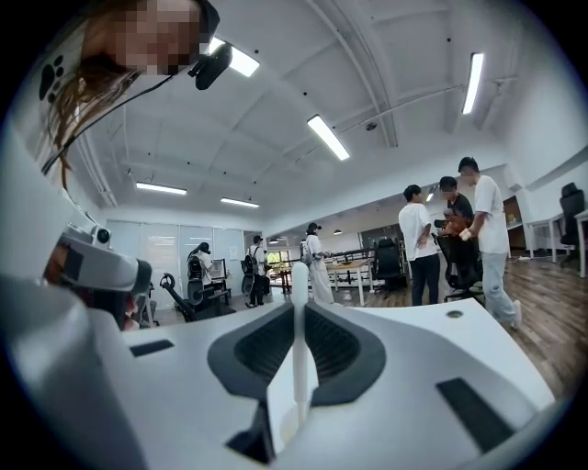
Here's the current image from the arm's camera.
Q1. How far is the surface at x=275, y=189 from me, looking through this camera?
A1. 5.01 meters

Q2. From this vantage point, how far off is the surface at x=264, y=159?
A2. 3.43 meters

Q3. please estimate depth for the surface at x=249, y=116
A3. 2.15 meters

